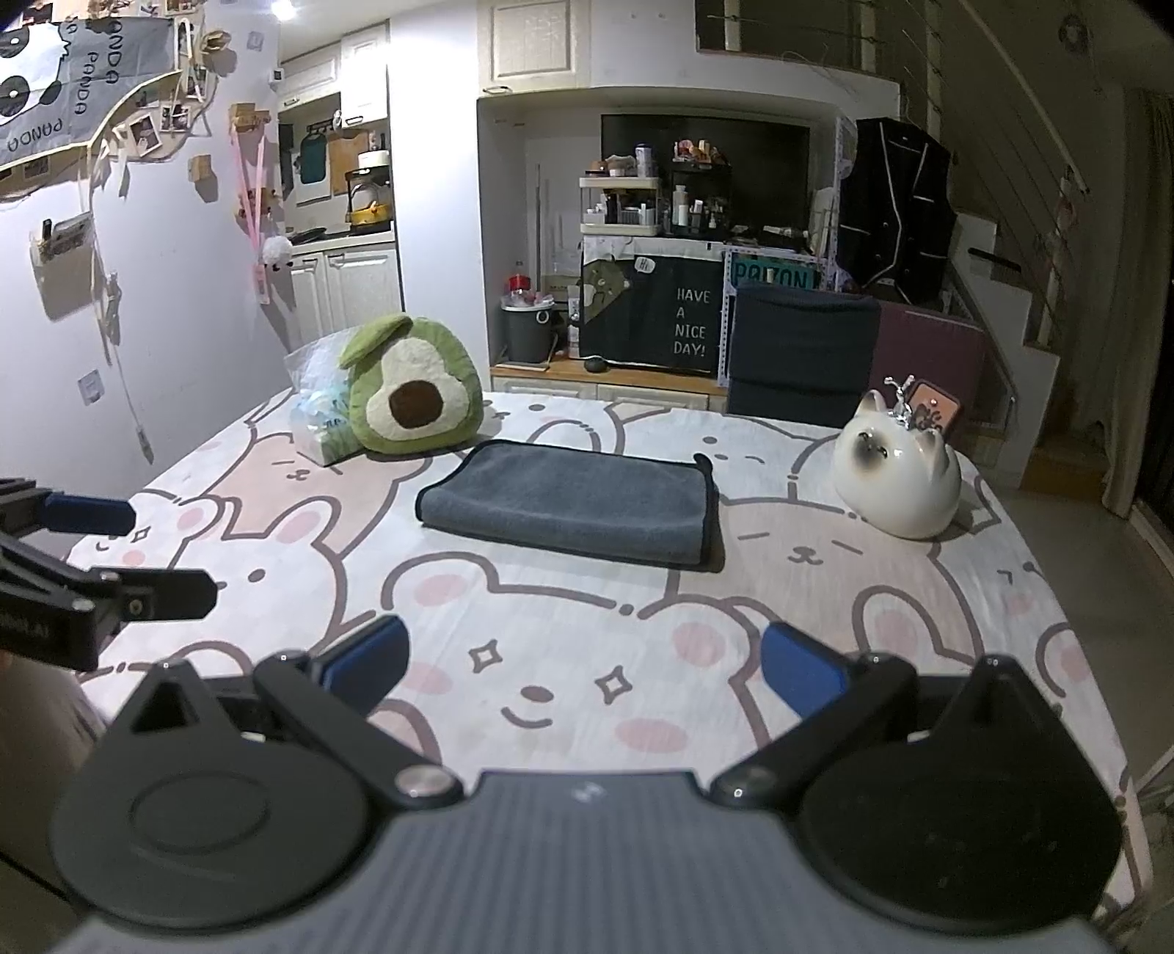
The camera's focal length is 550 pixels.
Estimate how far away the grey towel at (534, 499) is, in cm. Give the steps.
Actual span ≈ 29.9 cm
Edges: (420, 491), (715, 512)
Span in pixels = √((715 − 420)² + (512 − 491)²) = 296 px
Distance from the camera = focal length × actual span ÷ span in pixels = 550 × 29.9 ÷ 296 = 55.6 cm
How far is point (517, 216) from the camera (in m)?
2.341
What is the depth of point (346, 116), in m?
1.897
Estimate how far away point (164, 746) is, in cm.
5.0
